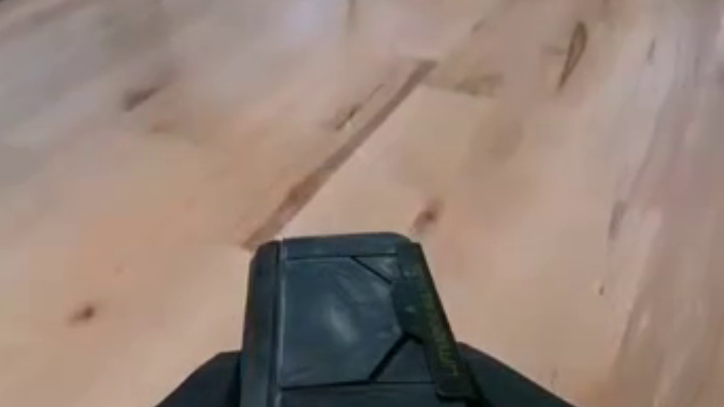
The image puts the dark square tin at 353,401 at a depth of 8.6 centimetres.
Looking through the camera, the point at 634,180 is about 32.1 centimetres away.
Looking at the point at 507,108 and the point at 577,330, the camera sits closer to the point at 577,330.
